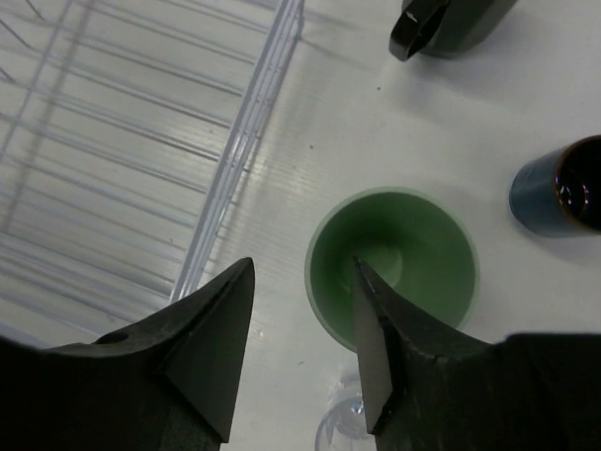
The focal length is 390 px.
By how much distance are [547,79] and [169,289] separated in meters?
0.36

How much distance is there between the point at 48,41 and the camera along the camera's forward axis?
0.35 meters

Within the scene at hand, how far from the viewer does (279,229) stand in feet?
1.07

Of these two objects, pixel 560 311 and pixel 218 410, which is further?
pixel 560 311

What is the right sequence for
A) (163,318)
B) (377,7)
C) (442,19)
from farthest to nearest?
(377,7), (442,19), (163,318)

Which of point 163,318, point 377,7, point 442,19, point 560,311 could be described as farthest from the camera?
point 377,7

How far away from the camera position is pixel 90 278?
33.5 cm

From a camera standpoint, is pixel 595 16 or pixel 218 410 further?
pixel 595 16

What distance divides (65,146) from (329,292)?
0.882ft

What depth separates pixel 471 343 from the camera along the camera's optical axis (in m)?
0.07

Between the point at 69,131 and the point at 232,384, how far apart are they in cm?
32.1

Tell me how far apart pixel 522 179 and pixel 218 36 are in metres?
0.28

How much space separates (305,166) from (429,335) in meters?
0.26

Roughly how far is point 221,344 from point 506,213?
0.939 ft

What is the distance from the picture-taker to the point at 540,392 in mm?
30

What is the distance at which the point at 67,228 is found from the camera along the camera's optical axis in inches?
13.37

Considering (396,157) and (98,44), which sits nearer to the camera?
(396,157)

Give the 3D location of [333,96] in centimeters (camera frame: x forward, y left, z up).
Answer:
(32.8, -2.8, 11.0)

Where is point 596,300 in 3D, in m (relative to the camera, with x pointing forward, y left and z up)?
(0.302, -0.239, -0.060)

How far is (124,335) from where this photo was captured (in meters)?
0.08

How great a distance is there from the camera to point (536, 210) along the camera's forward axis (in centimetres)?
26.3

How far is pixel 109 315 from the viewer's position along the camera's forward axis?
1.092 ft

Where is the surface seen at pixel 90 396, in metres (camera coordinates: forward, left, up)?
(0.050, 0.027, -0.022)
